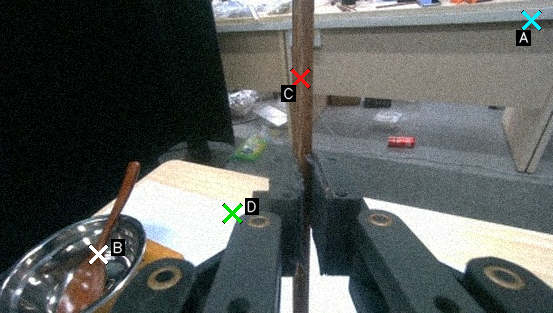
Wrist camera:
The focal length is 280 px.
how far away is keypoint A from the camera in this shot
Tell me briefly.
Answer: Roughly 1.053 m from the viewpoint.
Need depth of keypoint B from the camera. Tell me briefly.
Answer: 0.300 m.
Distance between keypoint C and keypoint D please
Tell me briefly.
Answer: Looks like 0.318 m.
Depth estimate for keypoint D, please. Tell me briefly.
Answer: Roughly 0.384 m from the viewpoint.
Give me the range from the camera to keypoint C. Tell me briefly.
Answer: That's 0.089 m.
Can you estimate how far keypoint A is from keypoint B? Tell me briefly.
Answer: My estimate is 1.498 m.
